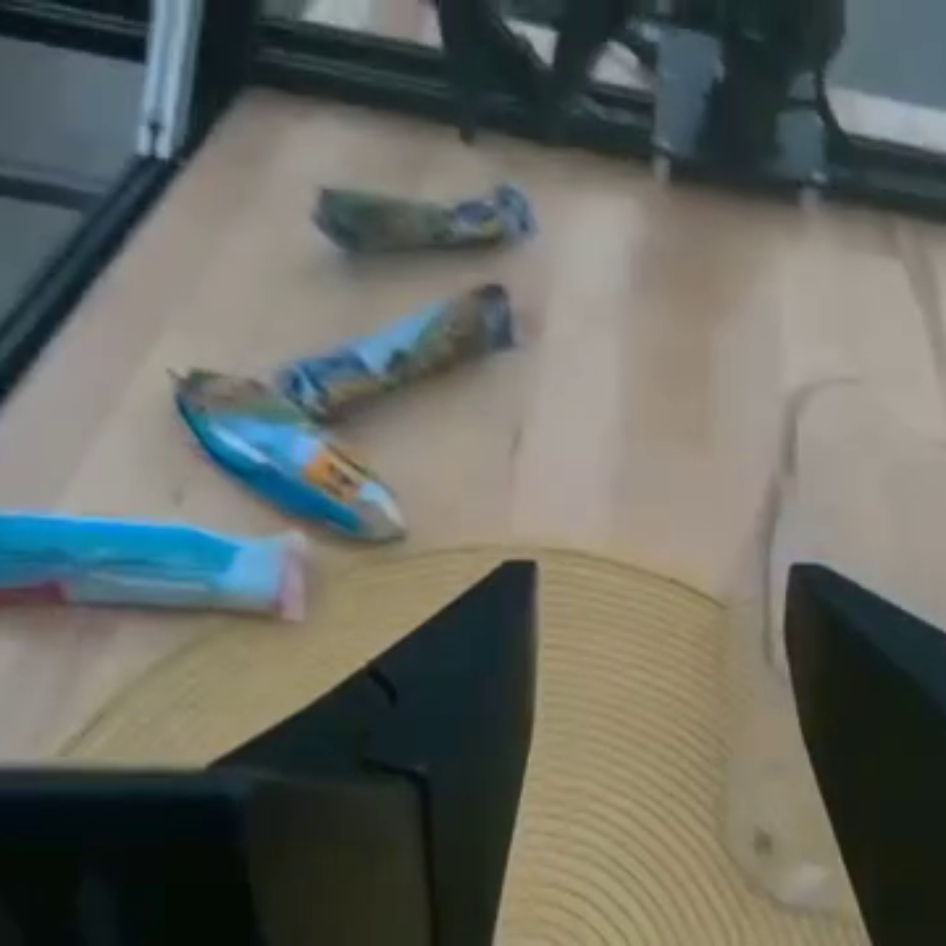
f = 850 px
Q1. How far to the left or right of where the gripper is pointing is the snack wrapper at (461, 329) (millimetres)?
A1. 72mm left.

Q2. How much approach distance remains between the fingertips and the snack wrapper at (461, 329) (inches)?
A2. 12.9in.

